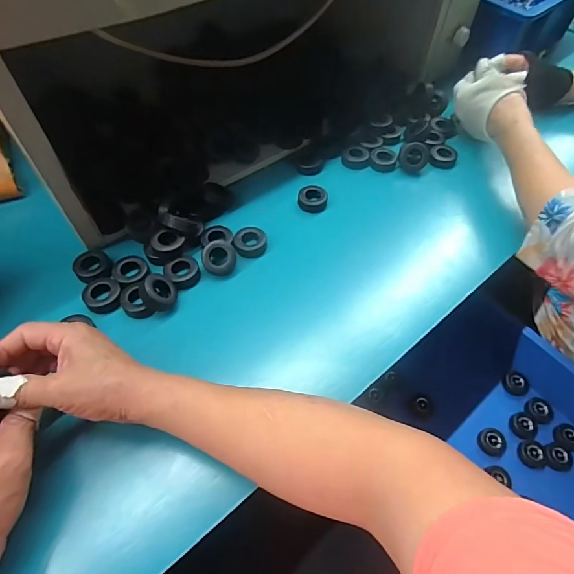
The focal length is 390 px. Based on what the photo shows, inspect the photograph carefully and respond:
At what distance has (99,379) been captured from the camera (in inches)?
11.51

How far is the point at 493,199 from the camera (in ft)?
1.864

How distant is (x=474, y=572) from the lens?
182 millimetres

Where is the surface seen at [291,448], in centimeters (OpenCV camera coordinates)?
(0.3, 11.5, 27.9)

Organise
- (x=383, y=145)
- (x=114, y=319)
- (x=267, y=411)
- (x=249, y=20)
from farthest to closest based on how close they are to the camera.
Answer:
(x=249, y=20), (x=383, y=145), (x=114, y=319), (x=267, y=411)

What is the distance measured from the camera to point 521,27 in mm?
636

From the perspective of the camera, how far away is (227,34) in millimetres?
719

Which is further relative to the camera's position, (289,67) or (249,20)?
(249,20)

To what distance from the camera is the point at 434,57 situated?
65.5 cm

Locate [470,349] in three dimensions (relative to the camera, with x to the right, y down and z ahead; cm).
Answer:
(28.3, 9.6, 60.4)

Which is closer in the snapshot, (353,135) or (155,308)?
(155,308)

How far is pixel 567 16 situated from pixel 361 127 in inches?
21.88

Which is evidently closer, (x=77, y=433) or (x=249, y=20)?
(x=77, y=433)

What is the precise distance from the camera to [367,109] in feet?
1.942

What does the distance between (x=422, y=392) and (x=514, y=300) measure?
20.3cm

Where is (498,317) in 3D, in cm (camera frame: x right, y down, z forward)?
(32.6, 4.6, 60.5)

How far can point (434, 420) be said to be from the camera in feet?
1.973

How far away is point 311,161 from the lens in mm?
554

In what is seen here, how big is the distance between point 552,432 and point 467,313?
23.5cm

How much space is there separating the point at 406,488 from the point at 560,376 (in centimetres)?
51.3

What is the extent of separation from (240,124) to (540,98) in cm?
48.8

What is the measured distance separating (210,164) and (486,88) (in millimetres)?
378

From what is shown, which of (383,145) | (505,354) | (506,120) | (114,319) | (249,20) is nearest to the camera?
(114,319)
